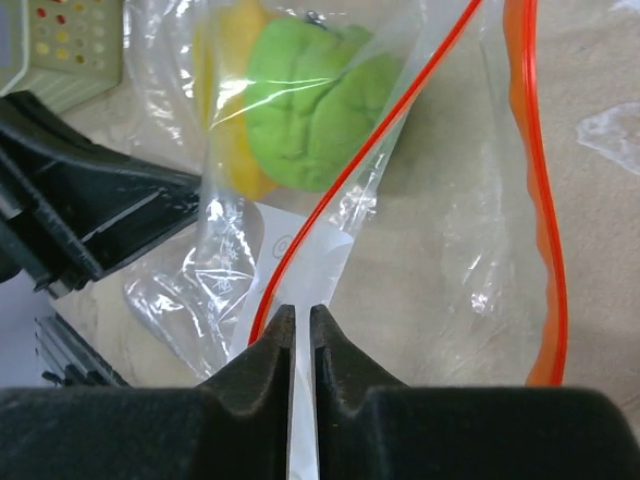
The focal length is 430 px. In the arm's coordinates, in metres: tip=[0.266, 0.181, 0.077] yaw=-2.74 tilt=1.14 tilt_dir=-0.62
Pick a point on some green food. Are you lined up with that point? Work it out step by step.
Green food: at (314, 106)
Going straight down, the gripper lands at: (411, 301)
Error right in the picture ≈ -0.015 m
Error up in the picture ≈ 0.080 m
Picture right, in the arm's axes = (cos(yaw), sin(yaw)) = (cos(-2.74), sin(-2.74)) = (-0.920, -0.391)
Picture up, in the arm's axes = (-sin(yaw), cos(yaw)) = (0.391, -0.920)
Move = error right · picture right + error up · picture up = -0.015 · (-0.920, -0.391) + 0.080 · (0.391, -0.920) = (0.045, -0.068) m
Target = tip + move = (0.266, 0.181) + (0.045, -0.068) = (0.311, 0.113) m
Length of the move = √(0.045² + (-0.068)²) = 0.082 m
Lined up (within 0.02 m)? 0.082 ≥ 0.02, so no
